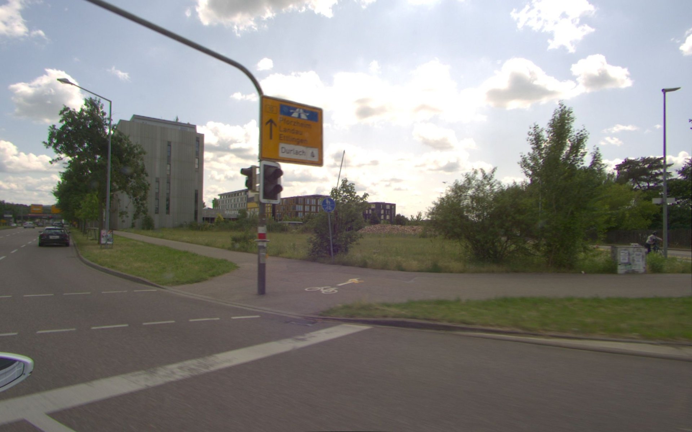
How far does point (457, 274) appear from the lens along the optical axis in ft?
40.7

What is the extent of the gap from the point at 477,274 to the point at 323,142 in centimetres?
717

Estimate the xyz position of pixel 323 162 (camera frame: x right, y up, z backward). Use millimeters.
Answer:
(-608, 1525, -9370)

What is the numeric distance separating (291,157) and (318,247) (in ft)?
25.5

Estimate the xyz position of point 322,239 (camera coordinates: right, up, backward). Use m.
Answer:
(-1.08, -0.73, -16.27)

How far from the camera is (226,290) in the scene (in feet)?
30.4

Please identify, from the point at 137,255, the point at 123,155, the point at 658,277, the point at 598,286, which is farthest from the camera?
the point at 123,155

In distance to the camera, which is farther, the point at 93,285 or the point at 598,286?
the point at 598,286

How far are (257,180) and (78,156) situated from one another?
75.4 feet

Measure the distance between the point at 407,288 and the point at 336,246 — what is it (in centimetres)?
703

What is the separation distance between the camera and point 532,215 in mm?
13169

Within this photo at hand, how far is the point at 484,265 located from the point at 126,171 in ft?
91.7

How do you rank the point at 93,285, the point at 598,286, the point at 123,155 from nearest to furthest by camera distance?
the point at 93,285 → the point at 598,286 → the point at 123,155

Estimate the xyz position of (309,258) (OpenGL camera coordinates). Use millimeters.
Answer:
(-1667, -1581, -16095)

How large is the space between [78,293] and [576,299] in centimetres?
1156

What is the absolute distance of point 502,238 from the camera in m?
14.0

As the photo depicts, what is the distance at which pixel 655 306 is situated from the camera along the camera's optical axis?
25.7ft

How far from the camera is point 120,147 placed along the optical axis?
1065 inches

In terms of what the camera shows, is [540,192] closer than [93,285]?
No

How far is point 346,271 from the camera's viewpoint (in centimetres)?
1257

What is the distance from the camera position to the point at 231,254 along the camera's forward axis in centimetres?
1941

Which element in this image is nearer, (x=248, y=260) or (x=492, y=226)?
(x=492, y=226)

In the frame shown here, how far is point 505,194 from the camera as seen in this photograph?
536 inches
